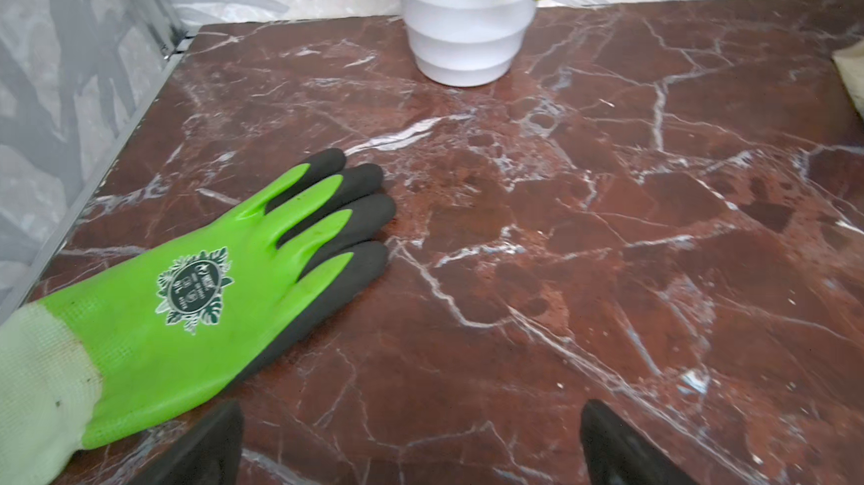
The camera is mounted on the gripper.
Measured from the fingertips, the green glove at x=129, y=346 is 15.7 cm away.
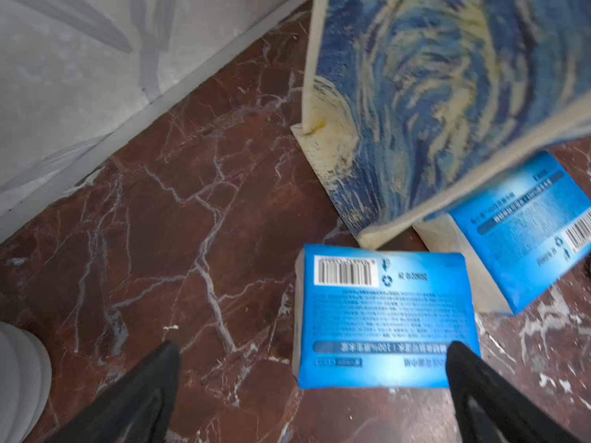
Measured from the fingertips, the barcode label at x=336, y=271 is 9.6 cm away.
